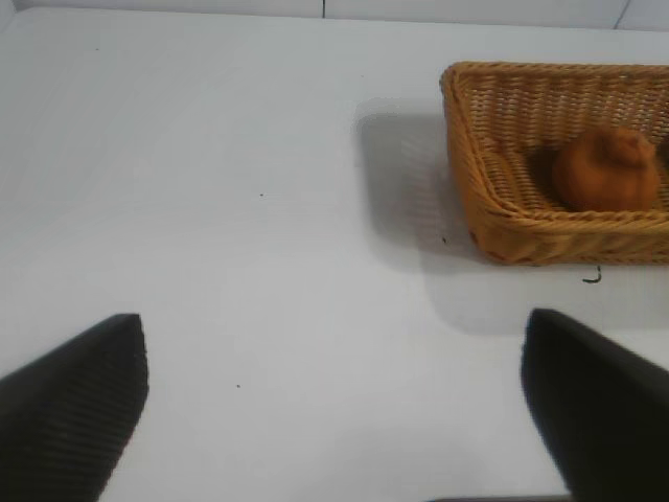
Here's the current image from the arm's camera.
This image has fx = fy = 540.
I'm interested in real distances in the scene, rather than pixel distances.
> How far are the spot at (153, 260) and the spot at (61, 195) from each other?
0.115 meters
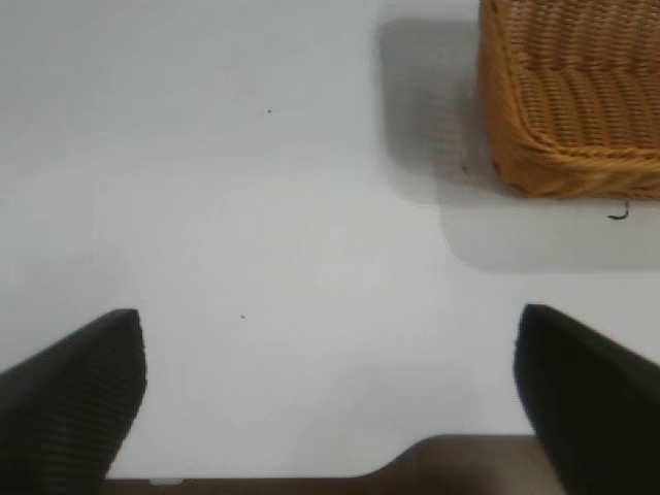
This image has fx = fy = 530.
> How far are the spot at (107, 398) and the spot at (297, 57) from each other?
0.419 meters
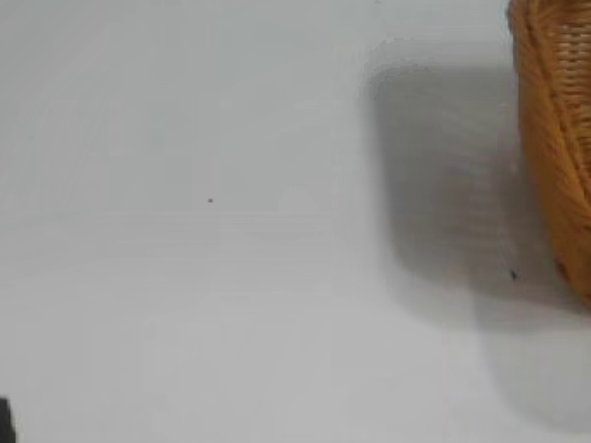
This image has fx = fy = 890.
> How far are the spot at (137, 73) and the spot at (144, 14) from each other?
0.061 meters
